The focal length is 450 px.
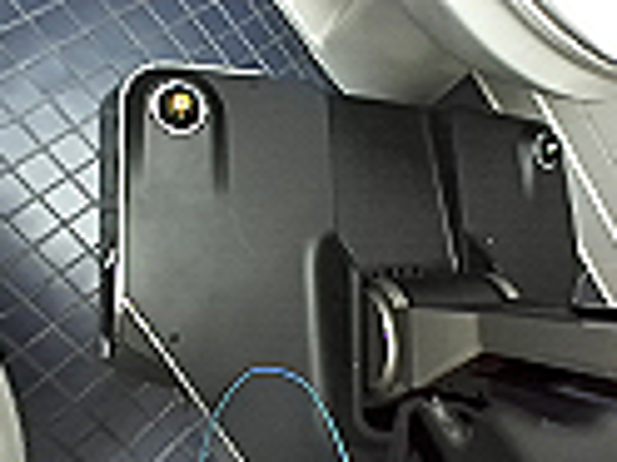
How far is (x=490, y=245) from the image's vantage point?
0.593 metres

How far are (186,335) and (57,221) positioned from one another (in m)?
0.365

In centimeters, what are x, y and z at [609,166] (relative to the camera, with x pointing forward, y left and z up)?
(89.3, -63.2, 13.7)

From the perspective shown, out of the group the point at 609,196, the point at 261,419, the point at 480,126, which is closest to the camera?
the point at 261,419

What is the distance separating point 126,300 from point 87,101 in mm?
417

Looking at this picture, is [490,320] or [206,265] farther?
[206,265]

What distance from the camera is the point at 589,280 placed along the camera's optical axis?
3.599 ft

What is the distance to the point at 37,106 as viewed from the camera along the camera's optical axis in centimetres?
67.7

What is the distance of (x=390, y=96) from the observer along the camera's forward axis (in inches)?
31.83

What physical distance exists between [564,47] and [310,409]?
18.50 inches

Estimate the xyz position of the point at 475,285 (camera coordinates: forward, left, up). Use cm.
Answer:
(47.3, -18.2, -6.0)

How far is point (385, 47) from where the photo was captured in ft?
2.359

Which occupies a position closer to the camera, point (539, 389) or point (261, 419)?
point (539, 389)

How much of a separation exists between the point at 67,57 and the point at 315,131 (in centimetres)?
42.7

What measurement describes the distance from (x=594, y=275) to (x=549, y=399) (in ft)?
3.326

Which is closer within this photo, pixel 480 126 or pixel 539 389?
pixel 539 389

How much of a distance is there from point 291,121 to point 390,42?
29.8cm

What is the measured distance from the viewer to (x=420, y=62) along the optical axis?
0.711 m

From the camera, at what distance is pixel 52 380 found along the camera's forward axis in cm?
66.0

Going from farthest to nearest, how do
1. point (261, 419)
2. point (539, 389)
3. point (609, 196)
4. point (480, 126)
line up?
point (609, 196), point (480, 126), point (261, 419), point (539, 389)

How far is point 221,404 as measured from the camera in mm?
428

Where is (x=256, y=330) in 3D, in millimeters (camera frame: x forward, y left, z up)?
(455, 52, -101)

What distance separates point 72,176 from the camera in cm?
68.6
